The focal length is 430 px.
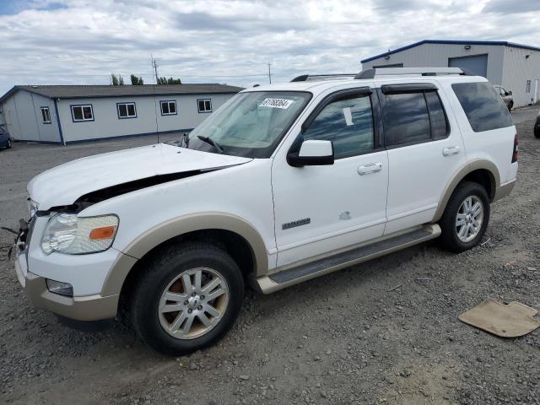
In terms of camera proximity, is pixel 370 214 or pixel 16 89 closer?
pixel 370 214

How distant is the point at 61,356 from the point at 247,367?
1.43 m

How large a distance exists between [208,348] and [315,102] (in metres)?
2.15

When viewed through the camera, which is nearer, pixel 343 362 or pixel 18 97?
pixel 343 362

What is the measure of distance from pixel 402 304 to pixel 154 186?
95.6 inches

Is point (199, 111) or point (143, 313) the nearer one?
point (143, 313)

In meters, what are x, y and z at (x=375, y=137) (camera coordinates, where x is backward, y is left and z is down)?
(-3.89, -0.97, -0.59)

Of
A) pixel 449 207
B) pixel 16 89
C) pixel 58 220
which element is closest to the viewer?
pixel 58 220

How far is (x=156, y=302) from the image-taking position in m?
2.88

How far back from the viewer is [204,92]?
32.5 meters

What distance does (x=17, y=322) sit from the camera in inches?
145

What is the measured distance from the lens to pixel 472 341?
325 cm

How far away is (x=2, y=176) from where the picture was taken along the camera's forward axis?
12.7 metres

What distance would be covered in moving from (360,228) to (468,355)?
1.32 metres

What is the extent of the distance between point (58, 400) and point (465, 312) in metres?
3.20

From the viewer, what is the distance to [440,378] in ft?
9.34

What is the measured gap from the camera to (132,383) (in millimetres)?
2908

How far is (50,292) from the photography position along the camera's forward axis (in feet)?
9.14

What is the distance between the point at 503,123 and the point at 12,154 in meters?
22.0

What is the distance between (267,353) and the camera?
320 centimetres

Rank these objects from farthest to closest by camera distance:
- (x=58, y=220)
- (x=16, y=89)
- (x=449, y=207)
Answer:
(x=16, y=89), (x=449, y=207), (x=58, y=220)

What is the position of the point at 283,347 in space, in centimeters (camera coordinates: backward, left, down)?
(-328, -10, 111)

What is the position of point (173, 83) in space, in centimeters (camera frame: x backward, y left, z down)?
(-5425, 1229, -1519)
